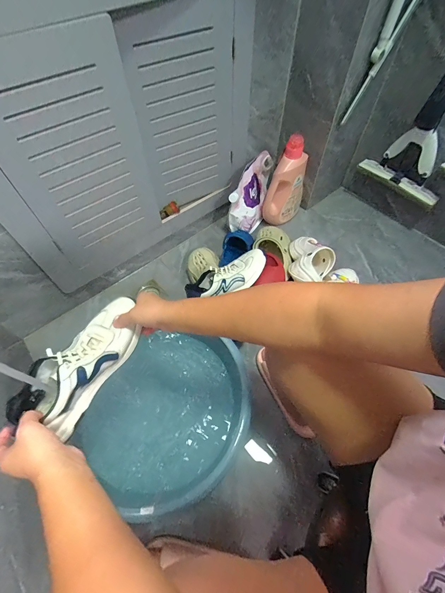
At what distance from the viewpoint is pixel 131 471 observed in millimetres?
676

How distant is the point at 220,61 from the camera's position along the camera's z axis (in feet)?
2.532

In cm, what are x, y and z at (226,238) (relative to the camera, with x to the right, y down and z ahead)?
(1.3, -20.0, 97.1)

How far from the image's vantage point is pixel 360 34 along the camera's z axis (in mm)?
712

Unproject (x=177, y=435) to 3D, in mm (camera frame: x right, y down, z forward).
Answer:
(-116, 356, 719)

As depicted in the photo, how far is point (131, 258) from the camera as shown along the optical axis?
39.86 inches

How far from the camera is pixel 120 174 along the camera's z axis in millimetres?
772

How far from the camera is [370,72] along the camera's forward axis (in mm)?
897

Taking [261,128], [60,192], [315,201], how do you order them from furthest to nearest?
[315,201] > [261,128] > [60,192]

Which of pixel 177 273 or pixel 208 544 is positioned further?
pixel 177 273

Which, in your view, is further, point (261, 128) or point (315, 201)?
point (315, 201)

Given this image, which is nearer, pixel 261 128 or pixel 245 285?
pixel 245 285

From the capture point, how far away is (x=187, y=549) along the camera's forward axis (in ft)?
2.079

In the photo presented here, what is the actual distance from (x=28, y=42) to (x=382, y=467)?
2.843 ft

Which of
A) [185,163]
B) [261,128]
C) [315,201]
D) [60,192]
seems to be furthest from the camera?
[315,201]

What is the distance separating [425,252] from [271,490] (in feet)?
3.413

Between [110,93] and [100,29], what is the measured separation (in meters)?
0.107

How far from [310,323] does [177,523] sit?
0.626m

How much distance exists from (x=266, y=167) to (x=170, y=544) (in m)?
1.214

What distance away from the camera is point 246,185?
101.3 centimetres

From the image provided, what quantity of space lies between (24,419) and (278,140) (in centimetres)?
117.3

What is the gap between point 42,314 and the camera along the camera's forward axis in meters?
0.898

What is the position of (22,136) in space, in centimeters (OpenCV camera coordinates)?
(-41.1, -32.9, 57.8)
